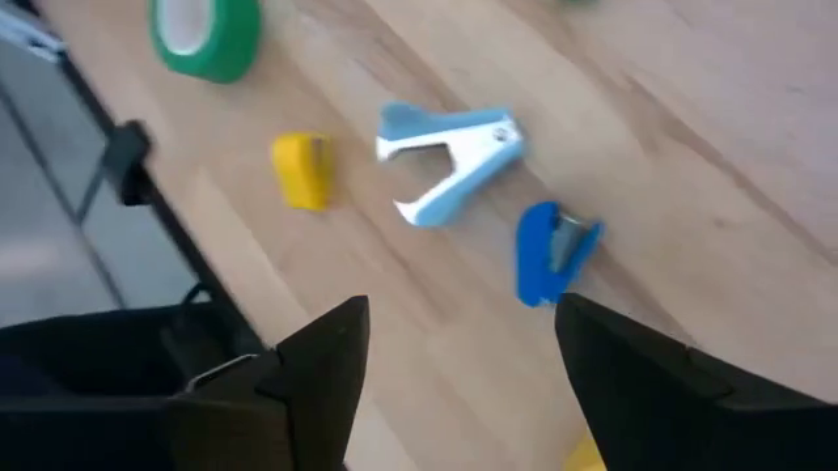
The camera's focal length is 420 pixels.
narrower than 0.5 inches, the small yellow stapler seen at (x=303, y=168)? nope
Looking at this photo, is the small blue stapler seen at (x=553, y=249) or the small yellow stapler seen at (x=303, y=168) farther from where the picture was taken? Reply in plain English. As for the small blue stapler seen at (x=553, y=249) and the small yellow stapler seen at (x=303, y=168), the farther away is the small yellow stapler.
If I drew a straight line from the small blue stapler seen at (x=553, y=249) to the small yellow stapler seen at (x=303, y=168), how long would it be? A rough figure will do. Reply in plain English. The segment joining the small blue stapler seen at (x=553, y=249) and the small yellow stapler seen at (x=303, y=168) has a length of 5 inches.
